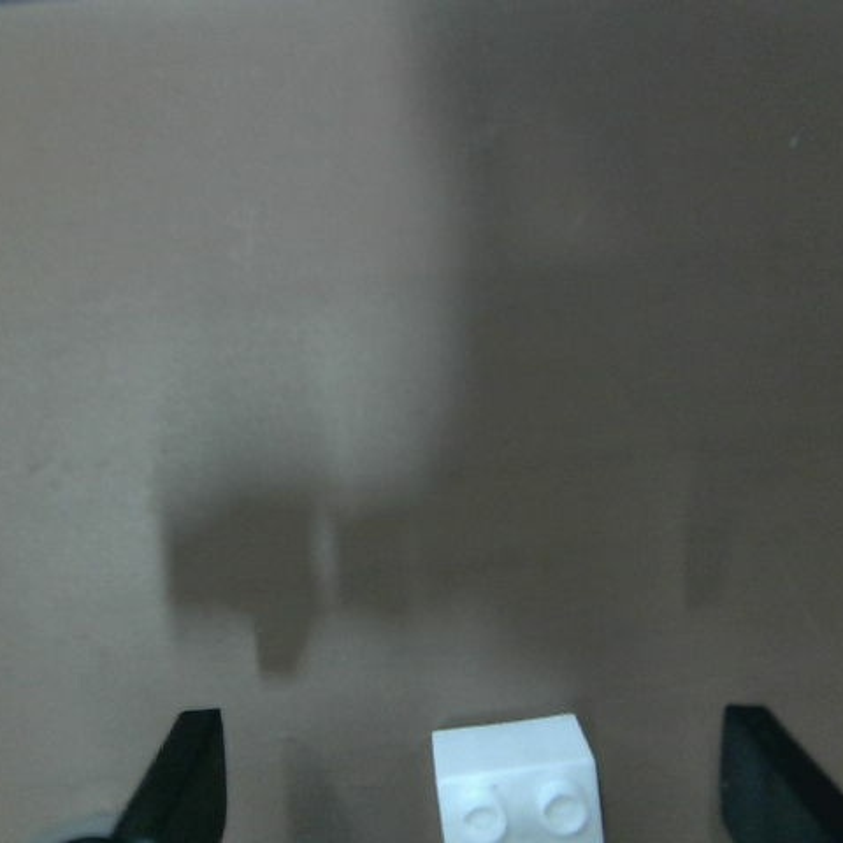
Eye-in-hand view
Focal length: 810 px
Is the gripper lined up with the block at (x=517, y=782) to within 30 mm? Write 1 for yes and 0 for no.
1

